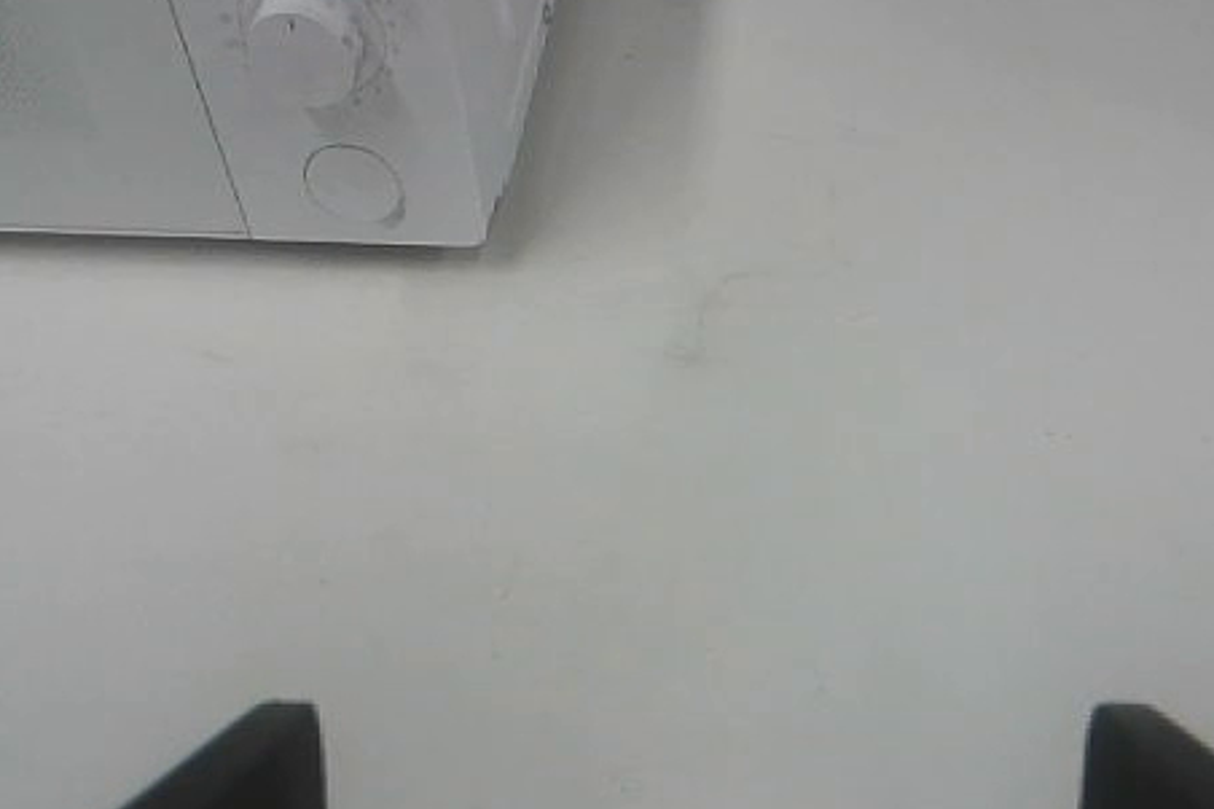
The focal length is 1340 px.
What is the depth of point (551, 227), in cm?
56.3
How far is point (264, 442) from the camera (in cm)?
48.3
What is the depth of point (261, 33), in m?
0.444
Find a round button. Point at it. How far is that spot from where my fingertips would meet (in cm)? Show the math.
Where the fingertips would meet: pixel (709, 792), depth ≈ 12.0 cm
Round button: pixel (350, 181), depth ≈ 50.8 cm
Forward = object depth − fingertip depth = 50.8 − 12.0 = 38.8 cm
Right of the fingertips ≈ -13.5 cm
Down from the fingertips ≈ -13.1 cm
Straight-line distance = √(forward² + right² + down²) = √(38.8² + (-13.5)² + (-13.1)²) = 43.1 cm
